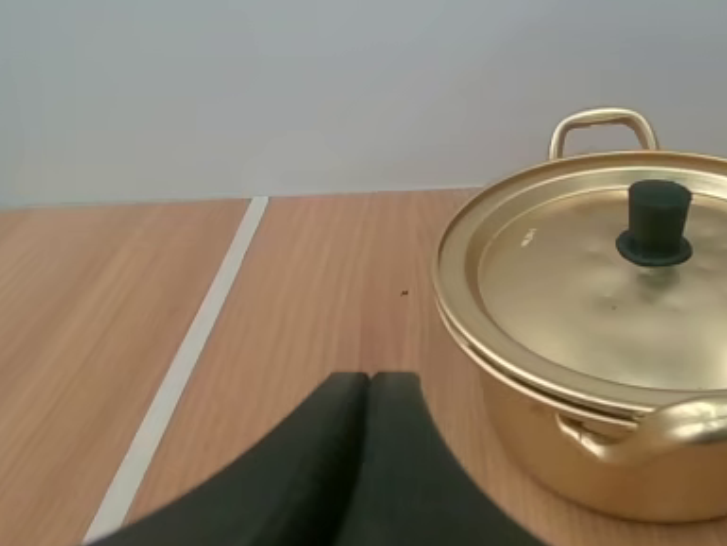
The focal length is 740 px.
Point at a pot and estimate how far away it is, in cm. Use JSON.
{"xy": [671, 316], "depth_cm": 24.4}
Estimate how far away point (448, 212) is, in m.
0.465
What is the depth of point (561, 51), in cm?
44.1
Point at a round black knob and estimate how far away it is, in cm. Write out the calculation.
Pixel: (654, 240)
Opposite edges: (655, 180), (655, 265)
Size in the image = 265 - 180 = 85 px
Physical size ~ 3.1 cm
Distance from the camera = focal length * physical size / size in the image = 740 * 3.1 / 85 = 27.0 cm
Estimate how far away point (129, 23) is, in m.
0.436
